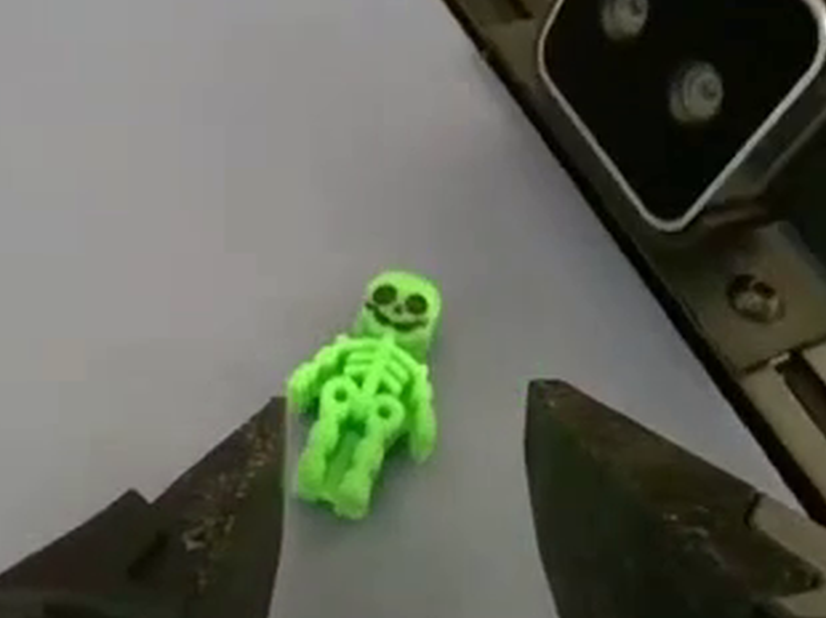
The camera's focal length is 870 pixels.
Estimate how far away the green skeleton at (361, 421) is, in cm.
12.7
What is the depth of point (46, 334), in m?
0.13
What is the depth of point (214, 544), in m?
0.07
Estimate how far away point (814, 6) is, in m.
0.10
